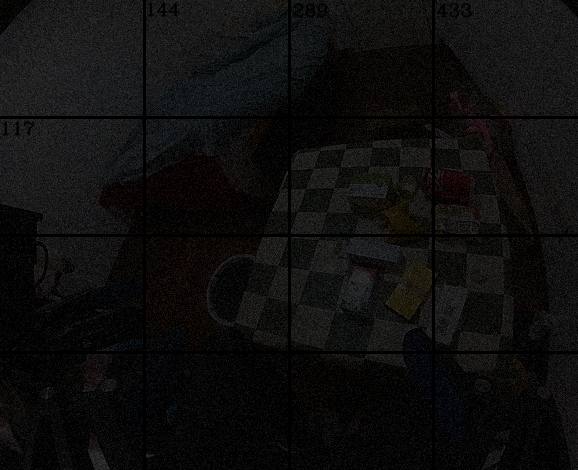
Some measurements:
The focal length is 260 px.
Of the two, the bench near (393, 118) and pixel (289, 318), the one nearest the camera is pixel (289, 318).
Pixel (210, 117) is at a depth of 87.7 cm.
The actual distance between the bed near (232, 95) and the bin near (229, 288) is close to 80.6 cm.
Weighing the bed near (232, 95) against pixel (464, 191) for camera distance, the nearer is pixel (464, 191).
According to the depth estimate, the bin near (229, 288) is 91.1 cm from the camera.
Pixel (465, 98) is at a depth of 93.0 cm.
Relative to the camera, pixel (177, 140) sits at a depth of 98.8 cm.
